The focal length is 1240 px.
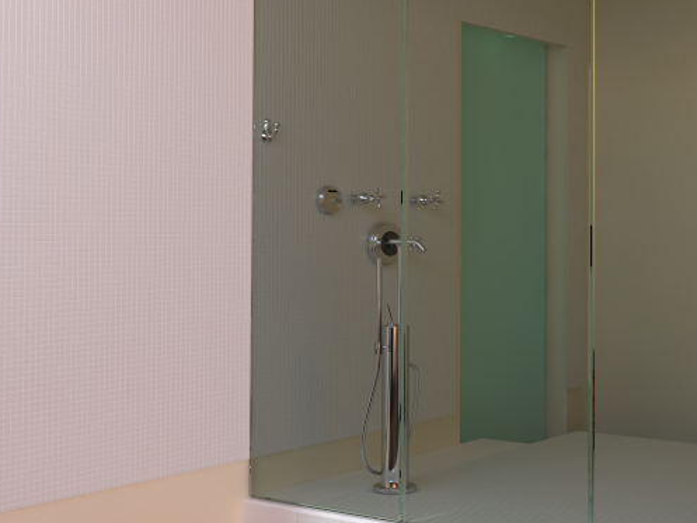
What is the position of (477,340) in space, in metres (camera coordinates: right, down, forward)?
(0.40, 0.24, 3.81)

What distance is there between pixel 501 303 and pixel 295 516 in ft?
3.66

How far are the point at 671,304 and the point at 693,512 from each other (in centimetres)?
57

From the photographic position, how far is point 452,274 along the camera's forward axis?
3.86 m

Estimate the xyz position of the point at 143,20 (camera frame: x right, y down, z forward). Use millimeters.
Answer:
(-650, -772, 4023)

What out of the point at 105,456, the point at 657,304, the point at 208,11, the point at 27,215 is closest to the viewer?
the point at 657,304

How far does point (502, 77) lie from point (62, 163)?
1.34 meters

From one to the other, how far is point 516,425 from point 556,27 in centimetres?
120

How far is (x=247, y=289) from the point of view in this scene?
4407 millimetres

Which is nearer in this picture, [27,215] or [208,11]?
[27,215]

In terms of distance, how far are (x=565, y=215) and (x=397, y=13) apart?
2.99 feet

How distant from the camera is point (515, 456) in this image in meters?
3.74

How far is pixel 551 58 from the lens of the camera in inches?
143

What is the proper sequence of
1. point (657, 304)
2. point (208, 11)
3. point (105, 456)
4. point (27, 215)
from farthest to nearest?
point (208, 11)
point (105, 456)
point (27, 215)
point (657, 304)

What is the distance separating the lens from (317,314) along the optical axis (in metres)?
4.22

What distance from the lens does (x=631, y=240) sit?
3.46m

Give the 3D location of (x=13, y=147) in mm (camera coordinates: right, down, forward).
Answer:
(-955, -328, 3666)

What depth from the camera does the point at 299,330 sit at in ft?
14.0

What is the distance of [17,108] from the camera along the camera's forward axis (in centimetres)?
367

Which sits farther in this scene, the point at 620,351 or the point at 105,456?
the point at 105,456

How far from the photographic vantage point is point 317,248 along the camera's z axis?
422cm

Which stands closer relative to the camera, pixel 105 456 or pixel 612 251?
pixel 612 251

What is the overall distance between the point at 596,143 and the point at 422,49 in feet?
2.32
